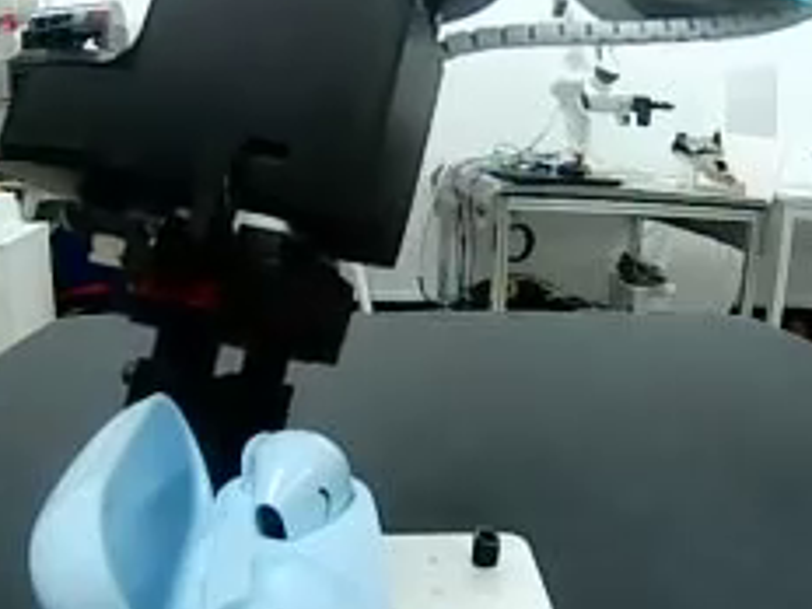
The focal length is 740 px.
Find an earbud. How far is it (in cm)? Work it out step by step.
Pixel: (299, 474)
Opposite edges: (246, 484), (351, 484)
Apparent size = 351 − 246 = 105 px
Real size ≈ 1.5 cm
Distance from the camera = focal length × real size ÷ apparent size = 740 × 1.5 ÷ 105 = 10.6 cm
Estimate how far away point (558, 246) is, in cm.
299.2
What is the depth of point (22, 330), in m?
2.119
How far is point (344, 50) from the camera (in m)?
0.153
